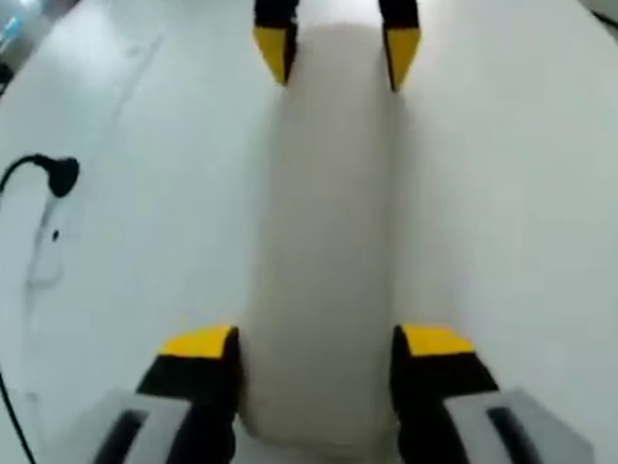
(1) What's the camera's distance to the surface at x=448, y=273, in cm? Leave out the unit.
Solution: 13.1
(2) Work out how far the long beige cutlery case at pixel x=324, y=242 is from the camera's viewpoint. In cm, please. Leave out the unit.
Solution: 12.1
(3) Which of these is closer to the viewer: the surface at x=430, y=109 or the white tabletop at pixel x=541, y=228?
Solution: white tabletop at pixel x=541, y=228
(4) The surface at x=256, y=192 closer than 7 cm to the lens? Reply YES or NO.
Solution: NO
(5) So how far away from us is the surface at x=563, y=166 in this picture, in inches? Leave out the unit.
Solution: 5.4
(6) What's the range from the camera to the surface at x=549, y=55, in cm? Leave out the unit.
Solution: 16.9
